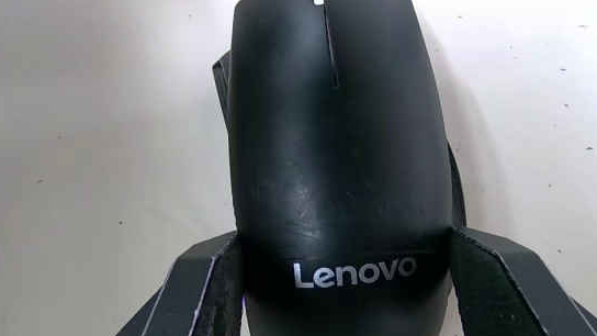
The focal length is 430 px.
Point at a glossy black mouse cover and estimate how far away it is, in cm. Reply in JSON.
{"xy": [340, 157], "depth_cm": 9.2}
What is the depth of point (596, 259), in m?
0.115
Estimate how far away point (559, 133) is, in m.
0.138
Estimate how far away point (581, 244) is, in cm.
11.8
